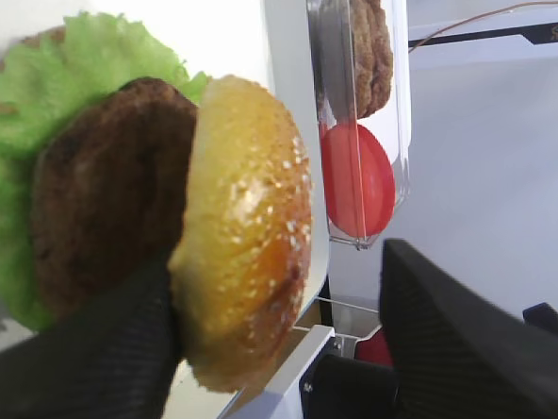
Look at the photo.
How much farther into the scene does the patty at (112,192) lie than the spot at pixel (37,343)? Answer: 62 millimeters
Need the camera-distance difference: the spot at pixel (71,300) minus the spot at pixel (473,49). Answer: -854 millimeters
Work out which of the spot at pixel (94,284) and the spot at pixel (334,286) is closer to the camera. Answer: the spot at pixel (94,284)
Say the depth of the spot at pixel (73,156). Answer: 126 millimeters
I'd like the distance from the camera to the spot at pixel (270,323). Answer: 112 millimeters
